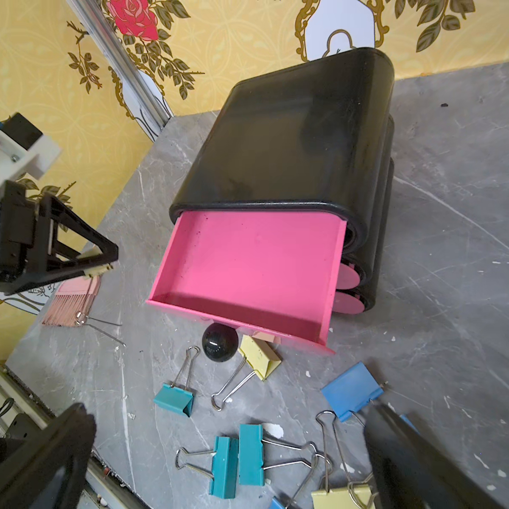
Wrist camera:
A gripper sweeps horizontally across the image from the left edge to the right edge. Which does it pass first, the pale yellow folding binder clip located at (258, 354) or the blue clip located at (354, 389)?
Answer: the pale yellow folding binder clip
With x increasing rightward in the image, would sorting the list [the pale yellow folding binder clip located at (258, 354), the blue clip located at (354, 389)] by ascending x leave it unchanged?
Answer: yes
